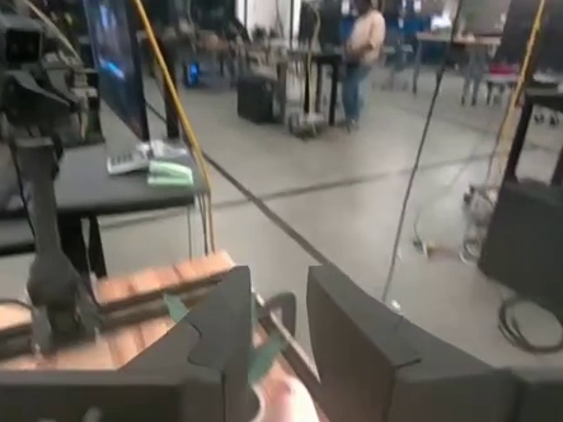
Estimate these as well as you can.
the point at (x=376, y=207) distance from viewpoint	3.4 m
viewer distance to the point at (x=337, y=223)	3.2 m
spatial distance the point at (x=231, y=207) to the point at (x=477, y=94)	4.5 m
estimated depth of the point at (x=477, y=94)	6.1 m
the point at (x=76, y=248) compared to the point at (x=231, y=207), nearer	the point at (x=76, y=248)
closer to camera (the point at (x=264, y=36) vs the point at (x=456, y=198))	the point at (x=456, y=198)
